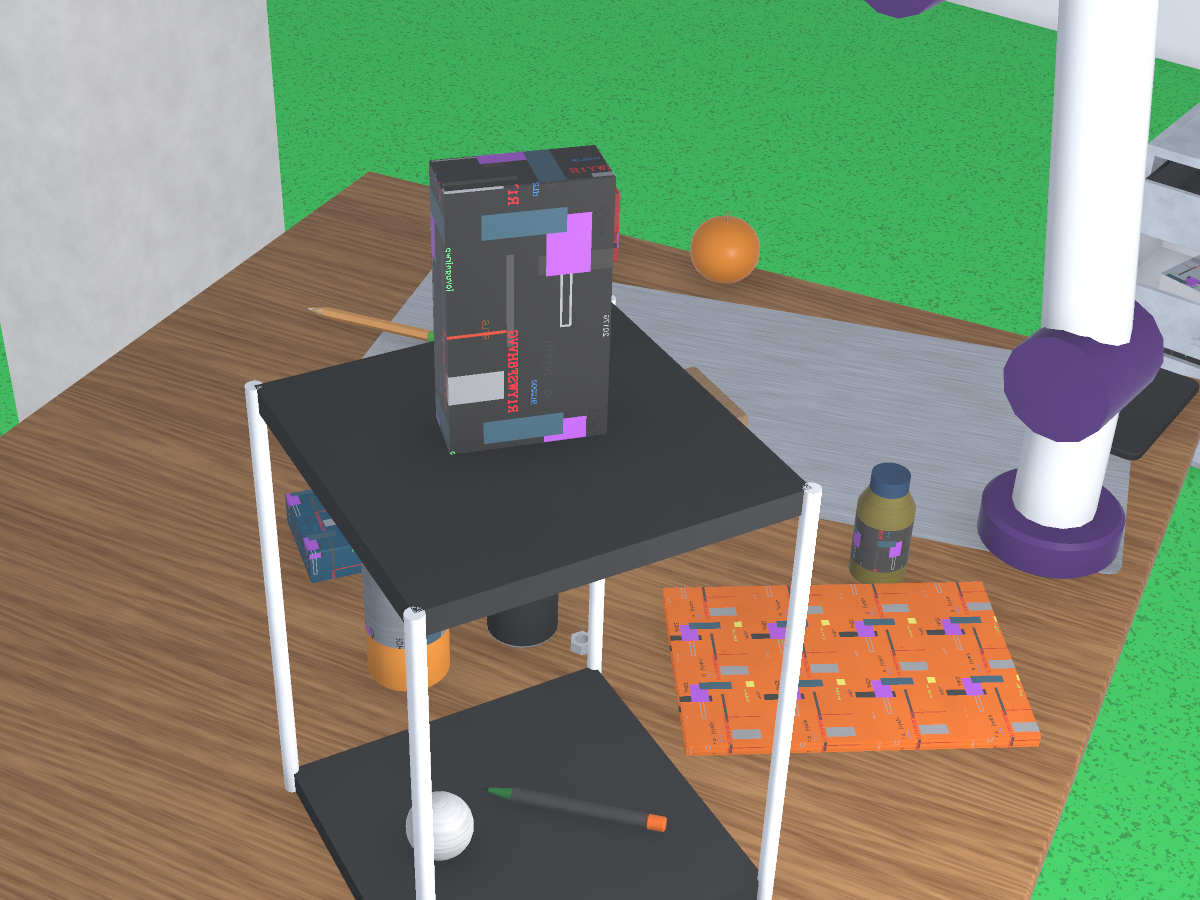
Q: What's the distance to the nut at (579, 642) from the camera position? Use cm. Tell me briefly.
A: Depth: 133 cm.
Q: Tell me how far it is between the nut at (579, 642) and the pencil at (375, 323). Use cm. Tell me briefly.
A: 48 cm
Q: is the ball at (447, 825) behind the pencil at (375, 323) depth-wise
A: no
Q: Does point (1172, 50) lie beyond 800 cm of the camera?
A: no
